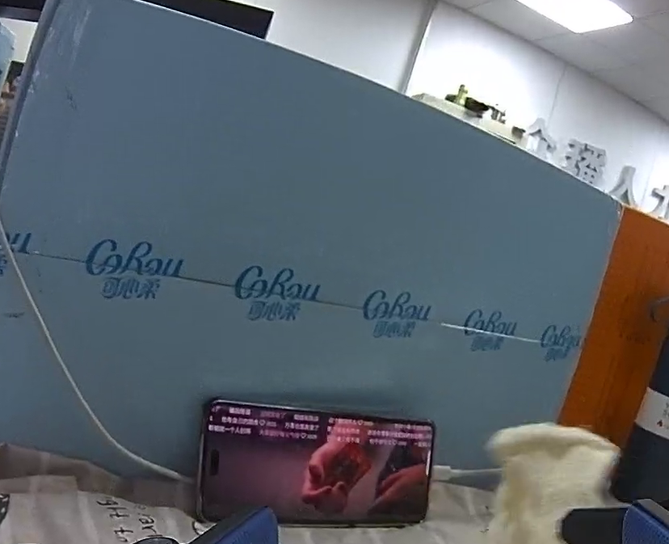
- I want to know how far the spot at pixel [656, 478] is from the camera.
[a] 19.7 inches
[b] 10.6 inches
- [a] 19.7 inches
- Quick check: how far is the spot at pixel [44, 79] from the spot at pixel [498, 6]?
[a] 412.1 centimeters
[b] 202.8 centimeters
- [a] 412.1 centimeters
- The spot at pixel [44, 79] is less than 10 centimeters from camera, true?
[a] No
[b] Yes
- [a] No
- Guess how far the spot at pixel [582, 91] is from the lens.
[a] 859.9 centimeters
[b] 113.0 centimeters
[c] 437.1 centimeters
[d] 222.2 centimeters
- [c] 437.1 centimeters
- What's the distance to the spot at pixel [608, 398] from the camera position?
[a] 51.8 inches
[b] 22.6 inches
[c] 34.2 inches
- [b] 22.6 inches
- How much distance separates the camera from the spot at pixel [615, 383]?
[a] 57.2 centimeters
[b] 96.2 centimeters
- [a] 57.2 centimeters
